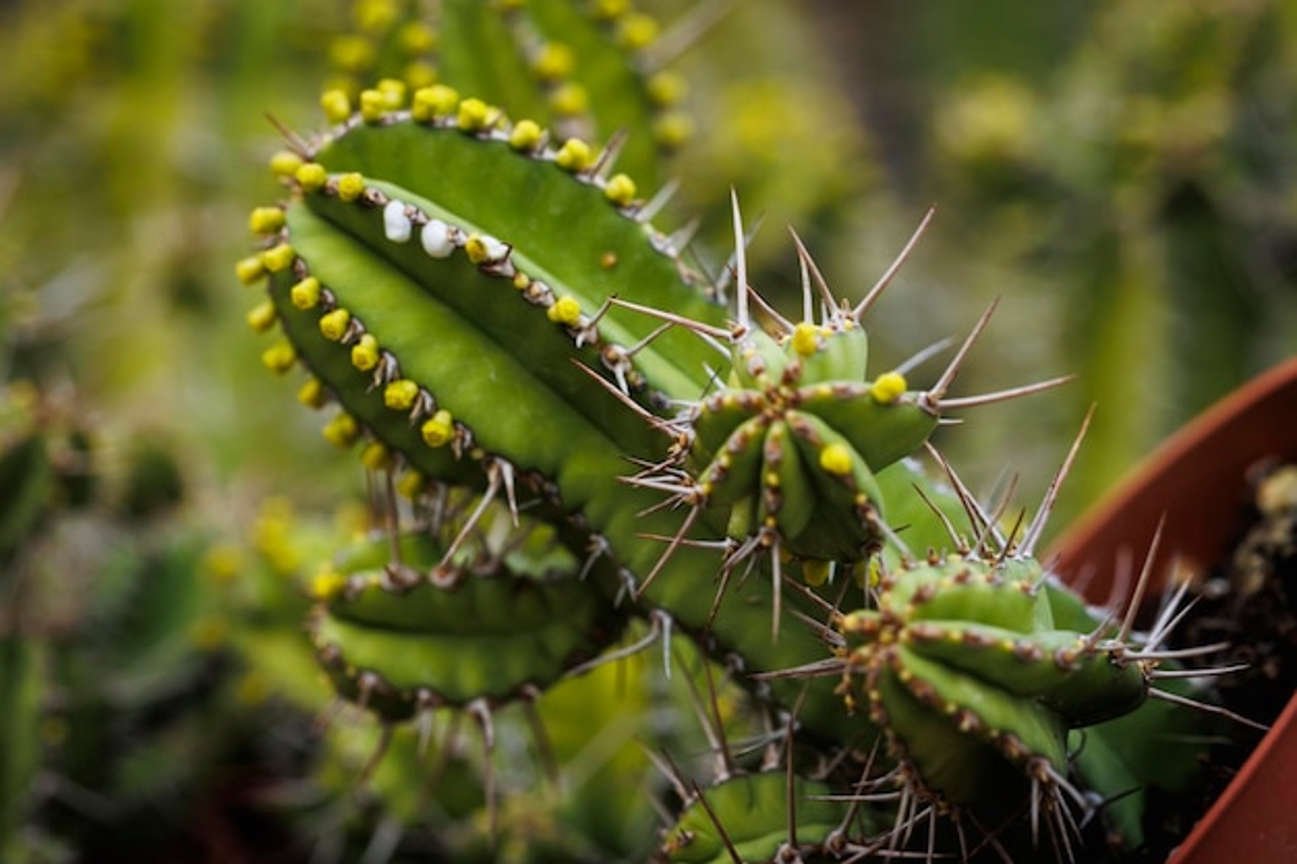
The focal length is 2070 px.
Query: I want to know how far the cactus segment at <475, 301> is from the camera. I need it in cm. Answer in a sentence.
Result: The cactus segment at <475, 301> is at a depth of 32.5 cm.
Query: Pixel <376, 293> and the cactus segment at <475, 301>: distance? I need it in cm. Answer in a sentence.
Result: A straight line from pixel <376, 293> to the cactus segment at <475, 301> would be 1.6 cm long.
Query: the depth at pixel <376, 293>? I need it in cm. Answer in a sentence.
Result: From the viewpoint of this photo, pixel <376, 293> is 32.3 cm away.
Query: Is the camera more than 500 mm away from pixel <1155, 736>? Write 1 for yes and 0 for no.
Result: 0
